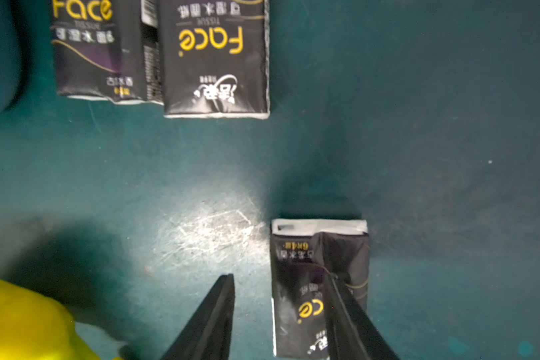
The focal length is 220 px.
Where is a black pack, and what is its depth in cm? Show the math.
Position in the image: (103, 15)
Edge pixels: (52, 39), (156, 32)
Size in the image = √((156 − 52)² + (39 − 32)²) = 104 px
Physical size ≈ 4.7 cm
Distance from the camera = focal length × physical size ÷ size in the image = 220 × 4.7 ÷ 104 = 9.9 cm
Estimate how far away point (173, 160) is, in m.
0.126
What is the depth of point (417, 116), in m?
0.107
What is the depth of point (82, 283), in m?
0.148
